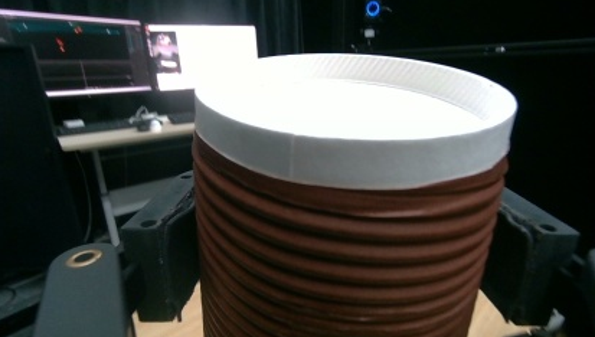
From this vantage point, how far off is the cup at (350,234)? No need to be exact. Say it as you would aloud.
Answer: fifty millimetres
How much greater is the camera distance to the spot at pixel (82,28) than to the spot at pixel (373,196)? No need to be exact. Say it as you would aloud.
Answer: one thousand four hundred six millimetres
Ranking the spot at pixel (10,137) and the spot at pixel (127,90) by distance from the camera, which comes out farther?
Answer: the spot at pixel (127,90)
